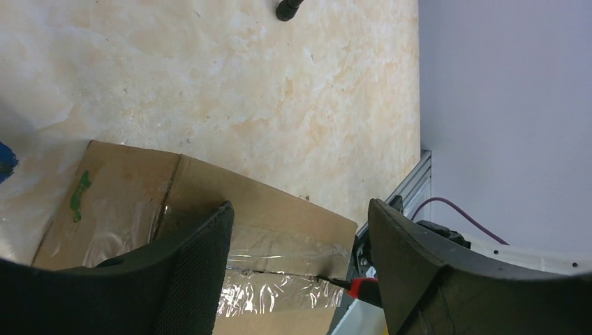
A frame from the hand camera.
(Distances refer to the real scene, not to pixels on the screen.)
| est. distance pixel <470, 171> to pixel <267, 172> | 0.602 meters |
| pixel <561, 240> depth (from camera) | 0.677 meters |
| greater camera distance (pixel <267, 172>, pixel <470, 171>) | Pixel <470, 171> |
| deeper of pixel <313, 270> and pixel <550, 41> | Pixel <550, 41> |
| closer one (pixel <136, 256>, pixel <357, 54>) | Pixel <136, 256> |
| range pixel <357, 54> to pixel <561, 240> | 0.648 meters |
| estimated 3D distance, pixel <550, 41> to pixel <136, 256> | 0.722 meters |
